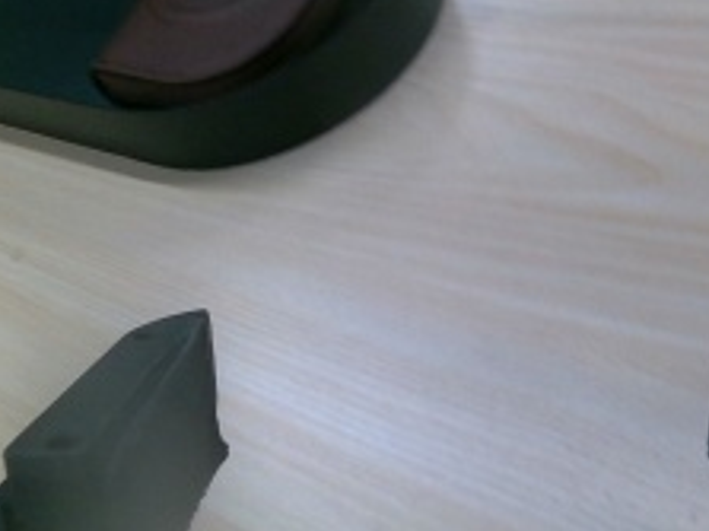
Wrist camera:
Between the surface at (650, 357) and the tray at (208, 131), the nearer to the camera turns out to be the surface at (650, 357).
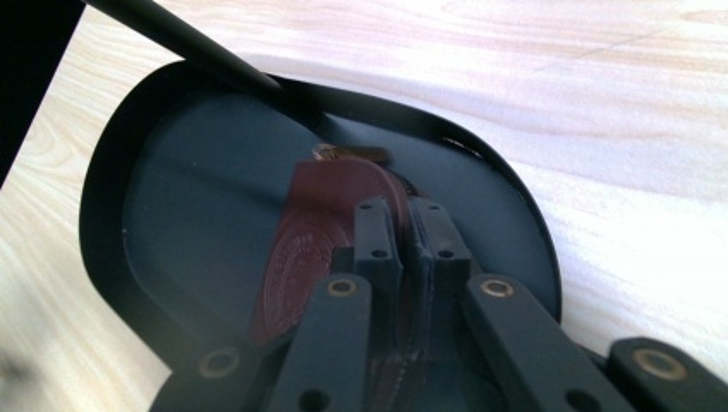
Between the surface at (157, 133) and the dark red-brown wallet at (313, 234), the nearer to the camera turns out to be the dark red-brown wallet at (313, 234).
